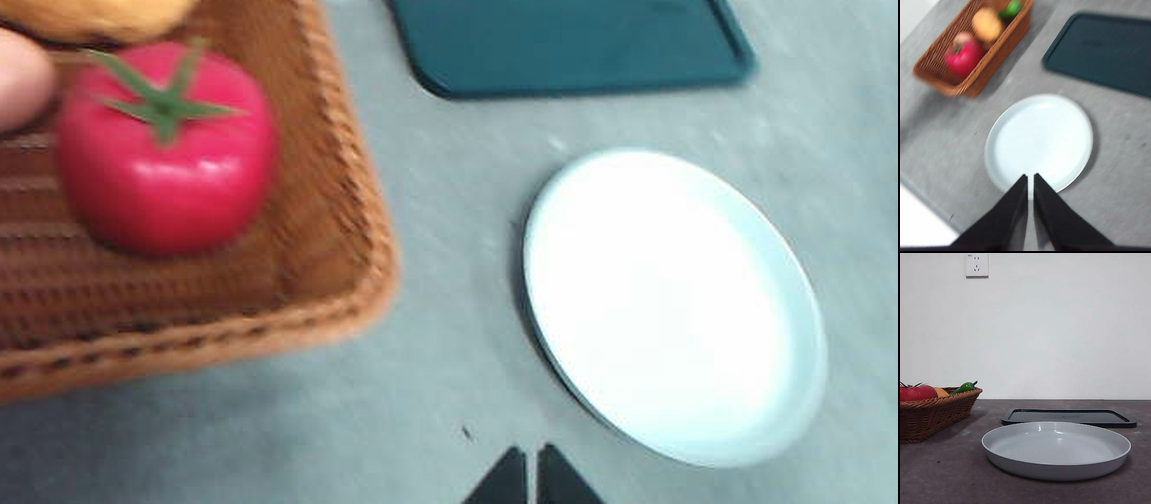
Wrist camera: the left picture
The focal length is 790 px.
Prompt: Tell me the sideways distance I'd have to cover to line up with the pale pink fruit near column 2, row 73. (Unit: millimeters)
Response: 203 mm left

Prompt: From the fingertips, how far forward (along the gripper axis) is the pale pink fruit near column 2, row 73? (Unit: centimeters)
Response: 20.5 cm

